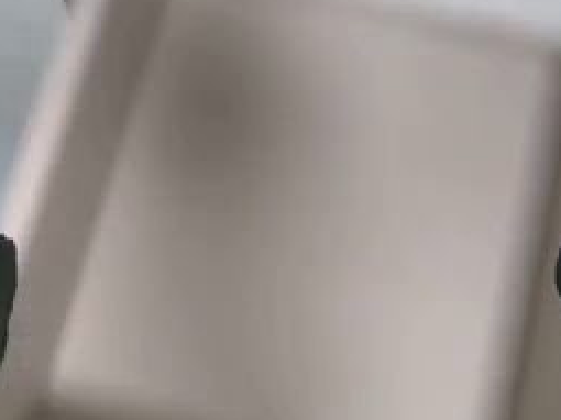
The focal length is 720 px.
the open drawer at pixel x=295, y=122 distance from lens (cm):
55.3
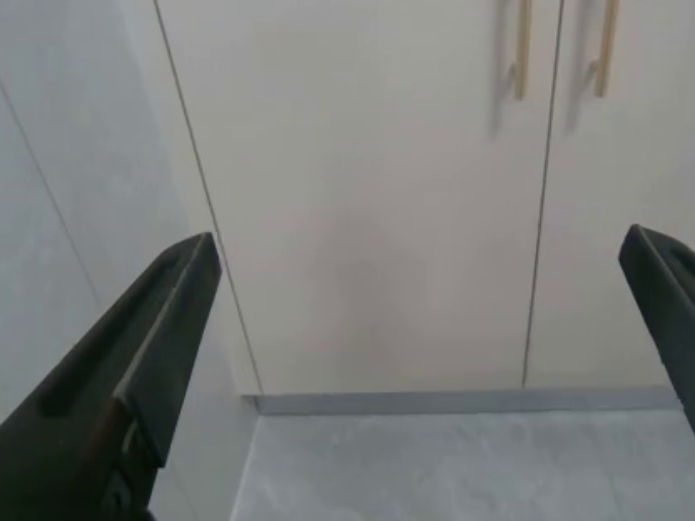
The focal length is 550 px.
the cabinet doors at pixel x=552, y=182 distance from lens (cm):
62.3
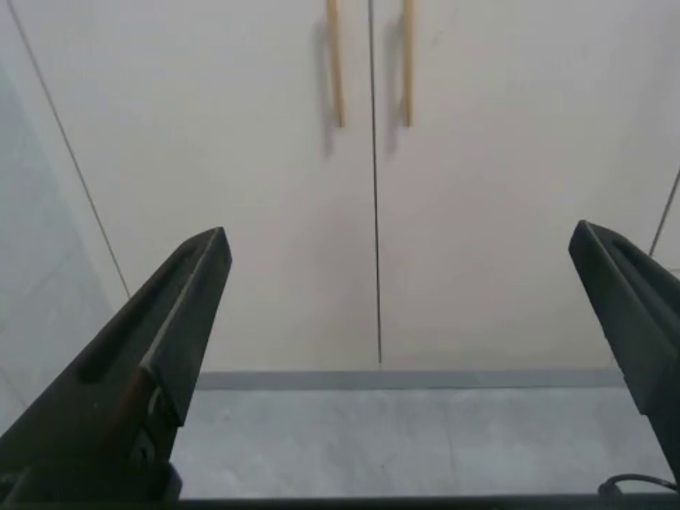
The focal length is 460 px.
the spot at x=558, y=429 distance from lens (cm):
80.5
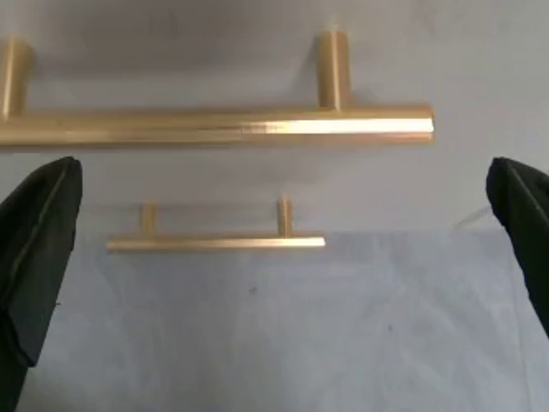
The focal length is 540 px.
the spot at x=15, y=340 distance from lens (cm):
9.2
